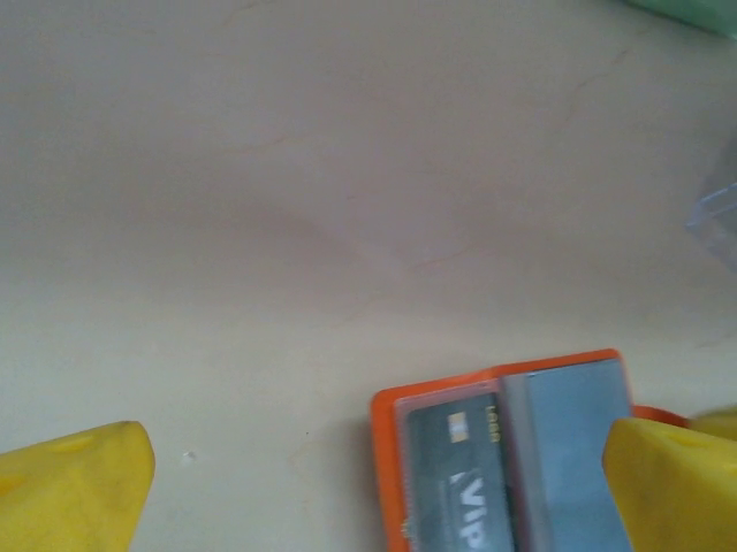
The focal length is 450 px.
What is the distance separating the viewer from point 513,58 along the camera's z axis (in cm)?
25.3

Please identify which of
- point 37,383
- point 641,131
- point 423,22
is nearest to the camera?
point 37,383

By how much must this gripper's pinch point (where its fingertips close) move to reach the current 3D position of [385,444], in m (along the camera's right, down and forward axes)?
(0.005, 0.030, 0.079)

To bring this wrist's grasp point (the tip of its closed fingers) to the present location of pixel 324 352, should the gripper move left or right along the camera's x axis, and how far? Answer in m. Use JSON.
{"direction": "left", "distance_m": 0.021}

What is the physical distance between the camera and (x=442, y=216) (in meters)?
0.22

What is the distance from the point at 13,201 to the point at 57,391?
0.08 meters

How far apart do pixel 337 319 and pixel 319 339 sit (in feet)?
0.04

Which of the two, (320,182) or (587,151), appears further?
(587,151)

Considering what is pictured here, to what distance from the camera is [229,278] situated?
19.4 cm

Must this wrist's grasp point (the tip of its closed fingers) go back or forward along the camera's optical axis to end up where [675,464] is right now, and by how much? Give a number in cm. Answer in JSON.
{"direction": "back", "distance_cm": 2.1}

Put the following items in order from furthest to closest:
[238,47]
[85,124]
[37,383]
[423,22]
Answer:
[423,22] → [238,47] → [85,124] → [37,383]

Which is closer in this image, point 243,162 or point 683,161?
point 243,162

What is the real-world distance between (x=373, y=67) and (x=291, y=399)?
0.549 feet

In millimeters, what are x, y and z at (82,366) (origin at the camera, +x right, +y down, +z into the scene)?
(-111, 35, 174)

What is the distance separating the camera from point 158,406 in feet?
0.58

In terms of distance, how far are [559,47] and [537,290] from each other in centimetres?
14.7

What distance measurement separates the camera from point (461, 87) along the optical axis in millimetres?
241

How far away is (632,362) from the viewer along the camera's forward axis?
9.28 inches

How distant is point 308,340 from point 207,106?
4.57 inches

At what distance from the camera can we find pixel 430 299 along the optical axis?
0.21 meters

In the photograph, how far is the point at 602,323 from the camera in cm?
23.6

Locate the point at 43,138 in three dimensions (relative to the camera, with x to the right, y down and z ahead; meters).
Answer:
(-0.135, -0.057, 0.186)

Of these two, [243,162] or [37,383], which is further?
[243,162]

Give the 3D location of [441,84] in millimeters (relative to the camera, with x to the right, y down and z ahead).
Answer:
(38, -101, 238)

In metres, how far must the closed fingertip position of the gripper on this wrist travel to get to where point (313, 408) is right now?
0.10

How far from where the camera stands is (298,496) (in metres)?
0.18

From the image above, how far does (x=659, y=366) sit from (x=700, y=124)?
0.515 ft
